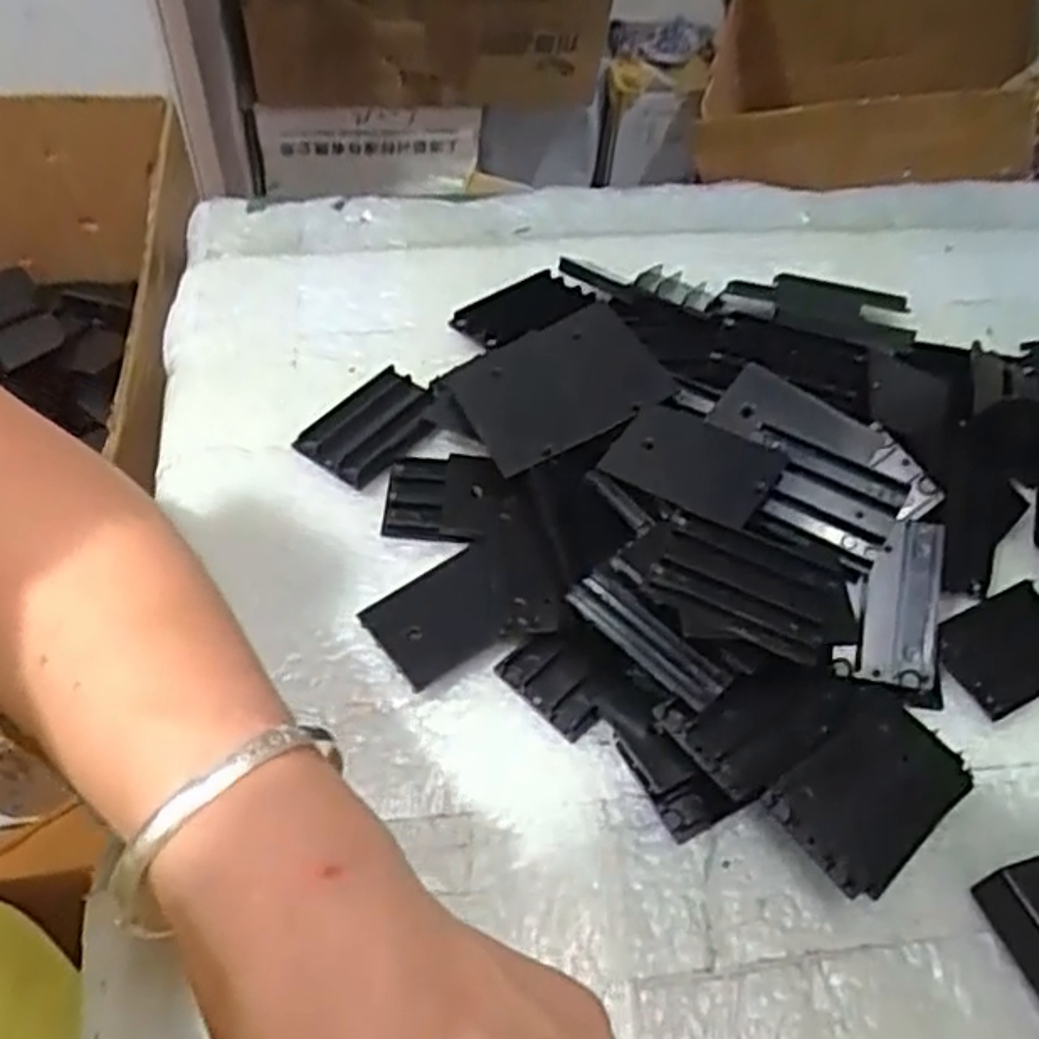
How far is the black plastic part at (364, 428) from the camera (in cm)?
37.2
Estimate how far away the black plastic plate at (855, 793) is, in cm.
28.6
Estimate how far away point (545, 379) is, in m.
0.360
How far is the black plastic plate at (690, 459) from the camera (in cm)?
32.7
